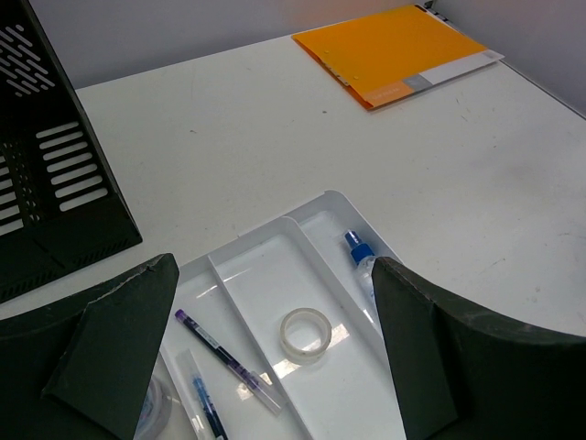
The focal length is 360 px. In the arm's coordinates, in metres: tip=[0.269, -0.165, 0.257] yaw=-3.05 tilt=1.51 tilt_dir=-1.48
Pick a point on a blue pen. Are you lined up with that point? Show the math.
Blue pen: pixel (192, 373)
Going straight down, the gripper lands at: (263, 386)
Error right in the image ≈ -0.067 m
Error up in the image ≈ 0.010 m
Image right, in the arm's axes = (cos(yaw), sin(yaw)) = (cos(-3.05), sin(-3.05)) = (-0.996, -0.091)
Image up, in the arm's axes = (-sin(yaw), cos(yaw)) = (0.091, -0.996)
Move = error right * image right + error up * image up = -0.067 * (-0.996, -0.091) + 0.010 * (0.091, -0.996) = (0.068, -0.004) m
Target = tip + move = (0.269, -0.165) + (0.068, -0.004) = (0.337, -0.169) m
Length of the move = sqrt(0.068^2 + (-0.004)^2) = 0.068 m
Lined up (within 0.02 m)? 0.068 >= 0.02, so no
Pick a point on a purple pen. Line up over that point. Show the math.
Purple pen: pixel (257, 385)
Going straight down, the gripper lands at: (263, 386)
Error right in the image ≈ -0.005 m
Error up in the image ≈ 0.000 m
Image right, in the arm's axes = (cos(yaw), sin(yaw)) = (cos(-3.05), sin(-3.05)) = (-0.996, -0.091)
Image up, in the arm's axes = (-sin(yaw), cos(yaw)) = (0.091, -0.996)
Move = error right * image right + error up * image up = -0.005 * (-0.996, -0.091) + 0.000 * (0.091, -0.996) = (0.005, 0.000) m
Target = tip + move = (0.269, -0.165) + (0.005, 0.000) = (0.274, -0.165) m
Length of the move = sqrt(0.005^2 + 0.000^2) = 0.005 m
Already lined up (within 0.02 m)? 0.005 < 0.02, so yes
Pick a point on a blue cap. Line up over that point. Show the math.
Blue cap: pixel (361, 249)
Going straight down, the gripper lands at: (263, 386)
Error right in the image ≈ 0.103 m
Error up in the image ≈ 0.139 m
Image right, in the arm's axes = (cos(yaw), sin(yaw)) = (cos(-3.05), sin(-3.05)) = (-0.996, -0.091)
Image up, in the arm's axes = (-sin(yaw), cos(yaw)) = (0.091, -0.996)
Move = error right * image right + error up * image up = 0.103 * (-0.996, -0.091) + 0.139 * (0.091, -0.996) = (-0.090, -0.148) m
Target = tip + move = (0.269, -0.165) + (-0.090, -0.148) = (0.179, -0.313) m
Length of the move = sqrt((-0.090)^2 + (-0.148)^2) = 0.173 m
Already lined up (within 0.02 m)? 0.173 >= 0.02, so no
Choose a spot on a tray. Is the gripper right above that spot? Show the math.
Tray: pixel (291, 263)
Going straight down, the gripper lands at: (263, 386)
Error right in the image ≈ 0.027 m
Error up in the image ≈ 0.133 m
Image right, in the arm's axes = (cos(yaw), sin(yaw)) = (cos(-3.05), sin(-3.05)) = (-0.996, -0.091)
Image up, in the arm's axes = (-sin(yaw), cos(yaw)) = (0.091, -0.996)
Move = error right * image right + error up * image up = 0.027 * (-0.996, -0.091) + 0.133 * (0.091, -0.996) = (-0.015, -0.135) m
Target = tip + move = (0.269, -0.165) + (-0.015, -0.135) = (0.254, -0.300) m
Length of the move = sqrt((-0.015)^2 + (-0.135)^2) = 0.136 m
Lined up (within 0.02 m)? 0.136 >= 0.02, so no
